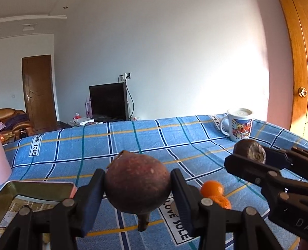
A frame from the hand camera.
**Question:** Give me the range from the camera to the open metal tin located at (14, 202). (Unit: m) Answer in JSON.
**Answer:** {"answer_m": 0.170}

**Question:** Compute the depth of the point at (62, 169) in camera coordinates. (Unit: m) Answer in JSON.
**Answer:** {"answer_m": 0.318}

**Question:** Give the depth of the point at (31, 30) relative to the camera. (Unit: m) Answer in JSON.
**Answer:** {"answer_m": 2.508}

**Question:** Looking at this photo, what's the depth of the blue checked tablecloth located at (192, 141), in m? Answer in JSON.
**Answer:** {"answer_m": 0.472}

**Question:** Relative to the printed mug located at (239, 124), how far back does the point at (112, 26) sit, in m? Answer in JSON.
**Answer:** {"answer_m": 1.310}

